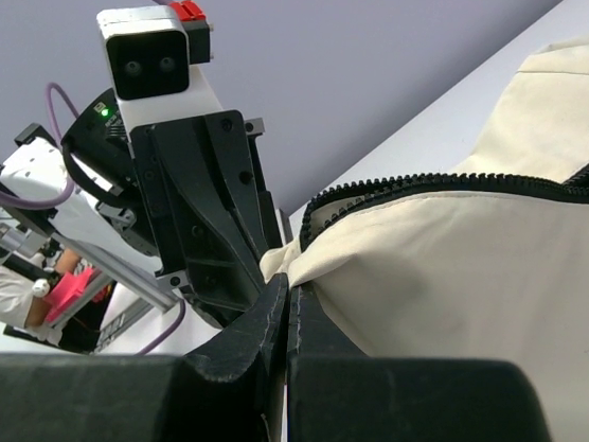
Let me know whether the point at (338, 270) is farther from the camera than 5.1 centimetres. Yes.
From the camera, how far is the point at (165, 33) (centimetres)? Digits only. 21.0
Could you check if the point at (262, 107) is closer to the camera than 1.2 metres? Yes.
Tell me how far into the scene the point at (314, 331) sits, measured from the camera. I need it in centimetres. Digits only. 9.1
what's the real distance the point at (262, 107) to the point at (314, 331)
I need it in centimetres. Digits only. 66.4
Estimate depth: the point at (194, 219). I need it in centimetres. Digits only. 22.9
